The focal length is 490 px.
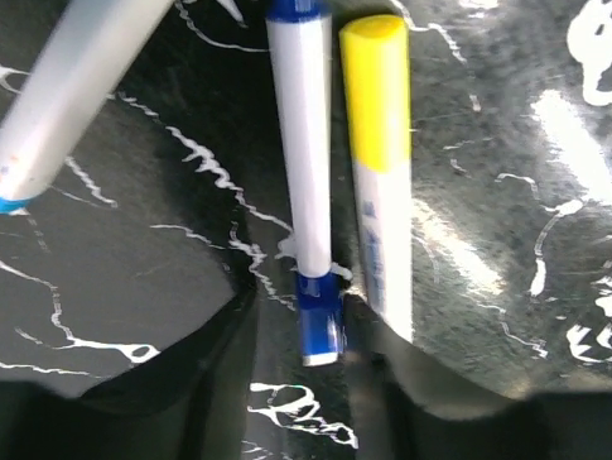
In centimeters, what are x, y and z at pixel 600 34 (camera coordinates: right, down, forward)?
(6.3, -4.2, 10.6)

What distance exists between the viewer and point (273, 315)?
15.7 centimetres

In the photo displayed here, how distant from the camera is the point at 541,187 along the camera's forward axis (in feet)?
0.439

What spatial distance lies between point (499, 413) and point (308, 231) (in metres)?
0.090

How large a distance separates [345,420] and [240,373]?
13.2cm

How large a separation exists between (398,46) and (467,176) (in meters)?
0.047

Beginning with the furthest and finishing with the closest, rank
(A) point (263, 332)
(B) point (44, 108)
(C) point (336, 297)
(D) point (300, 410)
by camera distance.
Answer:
(D) point (300, 410) > (A) point (263, 332) > (C) point (336, 297) > (B) point (44, 108)

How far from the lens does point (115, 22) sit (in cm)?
8.5

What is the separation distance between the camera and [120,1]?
0.084 metres

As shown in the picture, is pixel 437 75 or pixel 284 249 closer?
pixel 437 75

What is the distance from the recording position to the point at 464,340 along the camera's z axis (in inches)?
7.13

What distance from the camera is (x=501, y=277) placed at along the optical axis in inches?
6.24

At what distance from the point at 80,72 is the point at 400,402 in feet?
0.259

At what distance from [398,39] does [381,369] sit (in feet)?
0.199

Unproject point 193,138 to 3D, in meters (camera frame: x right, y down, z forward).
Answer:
(-0.025, -0.021, 0.110)

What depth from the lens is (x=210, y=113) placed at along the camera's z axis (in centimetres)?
10.7

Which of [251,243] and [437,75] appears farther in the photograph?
[251,243]

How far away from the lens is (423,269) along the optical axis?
0.494ft

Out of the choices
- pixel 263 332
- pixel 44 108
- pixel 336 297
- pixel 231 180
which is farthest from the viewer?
pixel 263 332

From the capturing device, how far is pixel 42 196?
4.55 inches

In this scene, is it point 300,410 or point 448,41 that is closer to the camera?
point 448,41

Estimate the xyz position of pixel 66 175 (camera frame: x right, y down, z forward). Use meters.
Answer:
(-0.055, -0.013, 0.113)

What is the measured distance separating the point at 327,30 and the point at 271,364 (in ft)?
0.393
